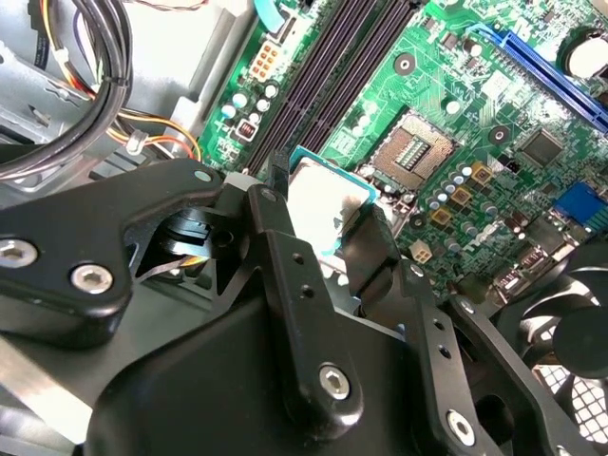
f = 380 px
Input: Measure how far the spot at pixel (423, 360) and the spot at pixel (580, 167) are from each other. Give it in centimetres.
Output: 23 centimetres.
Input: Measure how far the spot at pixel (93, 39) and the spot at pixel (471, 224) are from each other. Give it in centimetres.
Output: 25 centimetres.
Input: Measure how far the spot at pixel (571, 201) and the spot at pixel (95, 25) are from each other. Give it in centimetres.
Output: 29 centimetres.
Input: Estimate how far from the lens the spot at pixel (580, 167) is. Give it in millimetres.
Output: 239 millimetres.
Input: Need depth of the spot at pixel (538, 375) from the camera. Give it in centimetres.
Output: 23 centimetres.
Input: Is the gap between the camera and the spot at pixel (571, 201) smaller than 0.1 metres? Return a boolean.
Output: False
